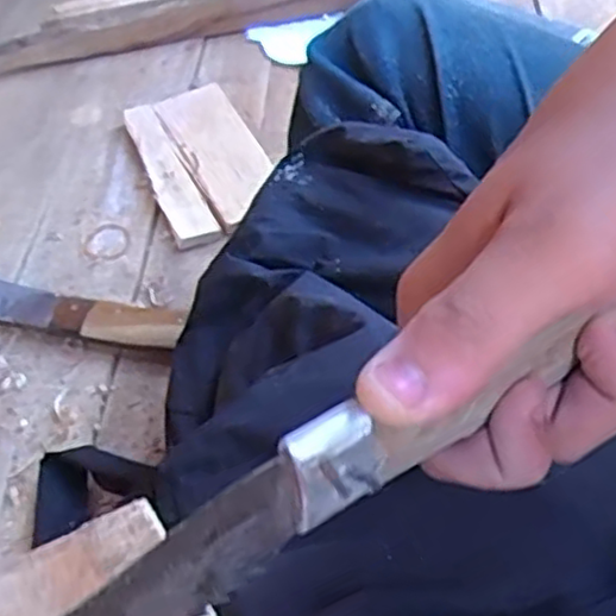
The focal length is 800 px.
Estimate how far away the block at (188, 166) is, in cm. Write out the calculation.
Edge pixels: (176, 95), (232, 231)
Real size ≈ 12.6 cm
Apparent size = √((232 - 176)² + (231 - 95)²) = 147 px
Distance = focal length × real size / apparent size = 800 × 12.6 / 147 = 68.6 cm
